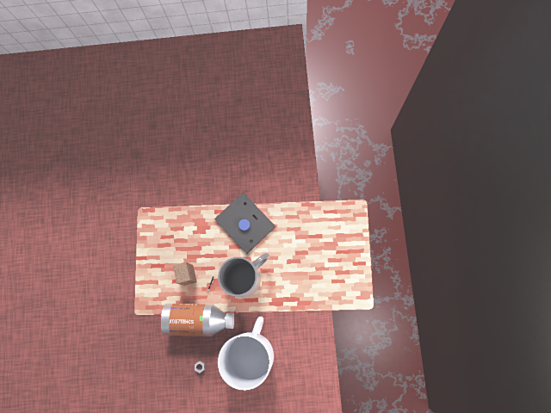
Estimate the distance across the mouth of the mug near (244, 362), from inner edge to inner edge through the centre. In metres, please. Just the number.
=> 0.089
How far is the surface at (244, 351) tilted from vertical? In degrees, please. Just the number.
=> 90
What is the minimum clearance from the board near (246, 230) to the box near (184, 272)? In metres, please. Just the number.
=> 0.096
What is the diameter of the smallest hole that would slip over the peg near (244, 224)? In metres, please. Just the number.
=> 0.023
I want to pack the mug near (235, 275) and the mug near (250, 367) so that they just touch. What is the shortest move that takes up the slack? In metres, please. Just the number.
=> 0.047
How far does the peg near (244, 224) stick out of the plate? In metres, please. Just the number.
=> 0.008
